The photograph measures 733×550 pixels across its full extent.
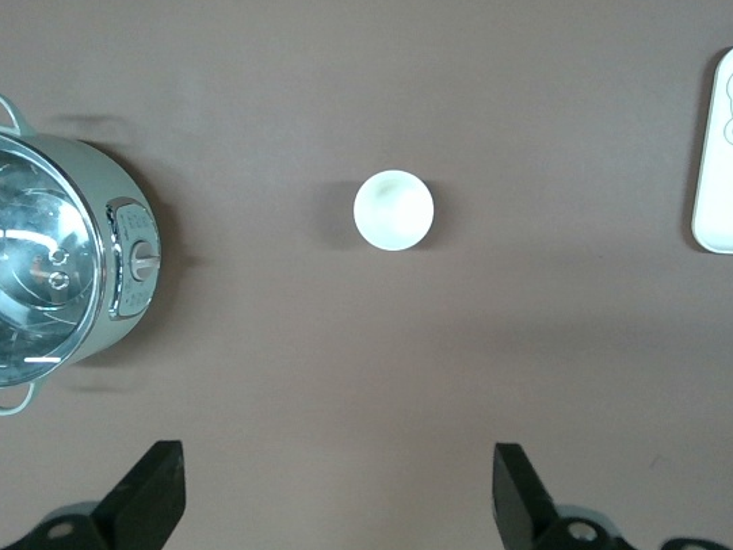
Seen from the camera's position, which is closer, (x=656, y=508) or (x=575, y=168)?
(x=575, y=168)

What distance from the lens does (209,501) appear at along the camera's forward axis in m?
0.653

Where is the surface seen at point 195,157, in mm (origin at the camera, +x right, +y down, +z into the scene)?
(-192, -132, 591)

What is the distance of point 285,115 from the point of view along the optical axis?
580mm

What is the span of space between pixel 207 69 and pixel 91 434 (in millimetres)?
459

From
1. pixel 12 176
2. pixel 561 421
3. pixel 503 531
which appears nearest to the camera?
pixel 503 531

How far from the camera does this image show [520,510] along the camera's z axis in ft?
0.392

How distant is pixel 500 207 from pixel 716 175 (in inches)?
9.23

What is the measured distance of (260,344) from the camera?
62.0 cm

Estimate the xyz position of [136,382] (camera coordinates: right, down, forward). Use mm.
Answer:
(-278, 130, 635)

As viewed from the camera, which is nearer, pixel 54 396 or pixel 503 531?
pixel 503 531

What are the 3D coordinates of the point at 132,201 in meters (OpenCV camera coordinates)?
(-0.239, -0.075, 0.536)

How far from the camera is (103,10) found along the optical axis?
572 mm

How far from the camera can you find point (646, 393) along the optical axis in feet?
1.990

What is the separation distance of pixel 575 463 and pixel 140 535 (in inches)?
23.90

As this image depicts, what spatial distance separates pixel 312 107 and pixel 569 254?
1.083 feet

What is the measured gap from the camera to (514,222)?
585 millimetres

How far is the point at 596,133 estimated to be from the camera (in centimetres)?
56.6

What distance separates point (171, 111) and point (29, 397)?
1.085ft

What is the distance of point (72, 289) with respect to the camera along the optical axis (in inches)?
21.70

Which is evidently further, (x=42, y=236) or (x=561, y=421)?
(x=561, y=421)

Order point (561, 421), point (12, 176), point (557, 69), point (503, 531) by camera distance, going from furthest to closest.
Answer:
point (561, 421) → point (557, 69) → point (12, 176) → point (503, 531)

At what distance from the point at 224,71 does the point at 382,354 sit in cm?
36.4
